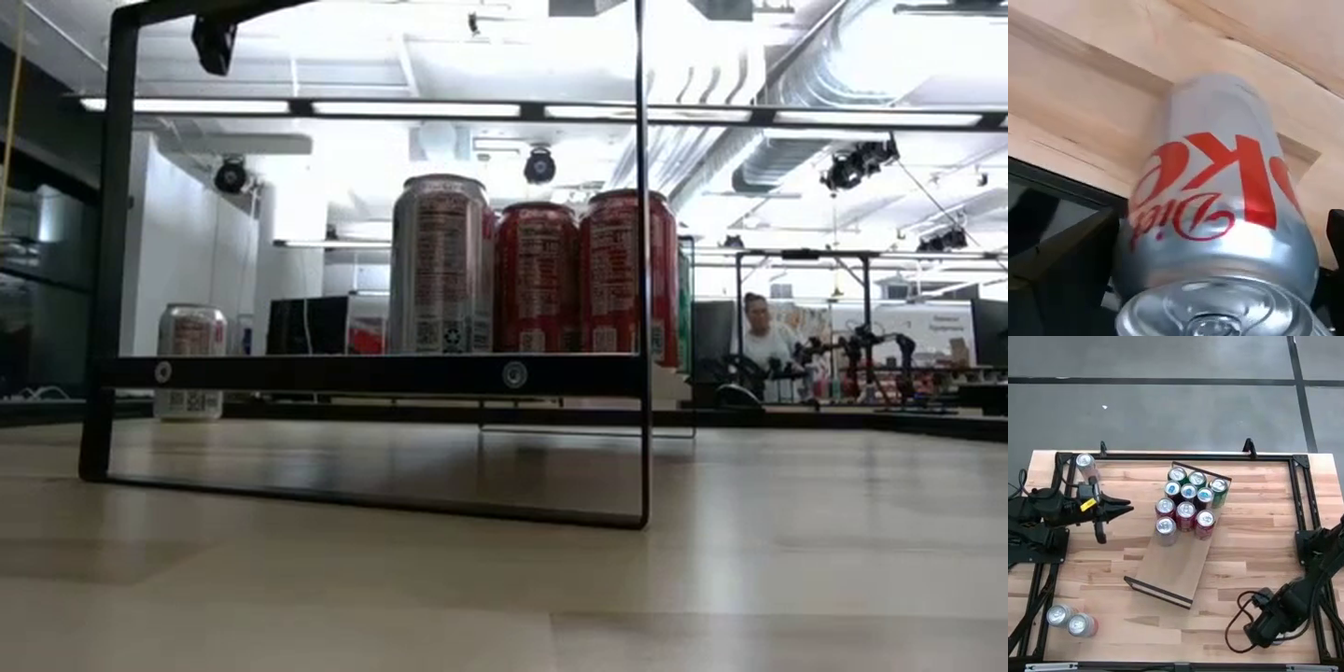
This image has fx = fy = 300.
Input: What distance lies between the silver can at pixel 1215,232 and the tips of the gripper, in centimeters?
Output: 3.2 centimeters
